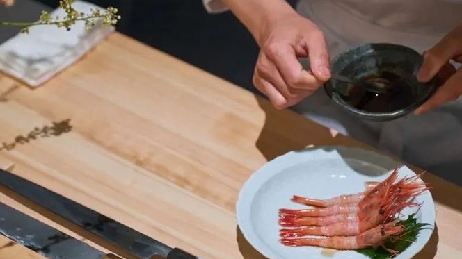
Of the two, the second knife @ (x=131, y=238) and the white napkin, the farther is the white napkin.
The black ceramic bowl is roughly 0.13 m across.
